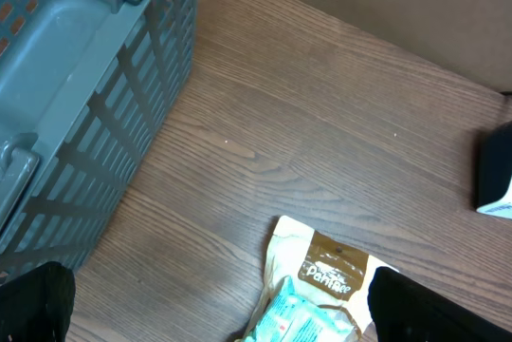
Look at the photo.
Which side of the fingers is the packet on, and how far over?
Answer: 11.6 cm to the right
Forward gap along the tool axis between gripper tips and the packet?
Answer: 19.5 cm
